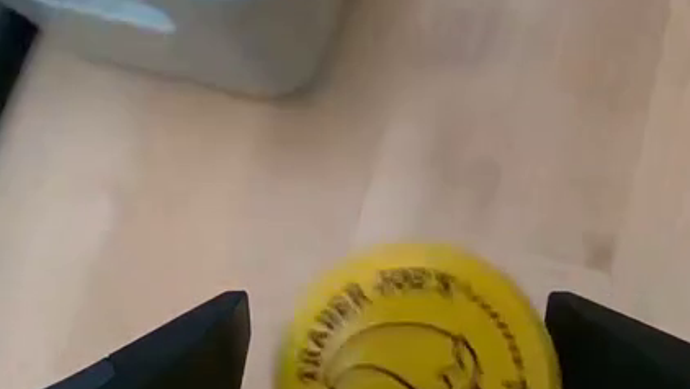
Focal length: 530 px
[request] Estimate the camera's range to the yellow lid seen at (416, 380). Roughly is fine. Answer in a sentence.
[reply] The camera depth at the yellow lid seen at (416, 380) is 86 mm.
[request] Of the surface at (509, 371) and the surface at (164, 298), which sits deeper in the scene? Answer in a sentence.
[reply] Out of the surface at (509, 371) and the surface at (164, 298), the one further from the camera is the surface at (164, 298).
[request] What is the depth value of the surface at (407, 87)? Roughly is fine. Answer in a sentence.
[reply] From where the picture was taken, the surface at (407, 87) is about 215 mm away.
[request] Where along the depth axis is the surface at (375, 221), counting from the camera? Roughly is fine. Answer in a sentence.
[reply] The surface at (375, 221) has a depth from the camera of 202 mm.
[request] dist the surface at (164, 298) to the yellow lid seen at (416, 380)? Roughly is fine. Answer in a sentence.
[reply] Measured in 3D, the distance from the surface at (164, 298) to the yellow lid seen at (416, 380) is 142 mm.
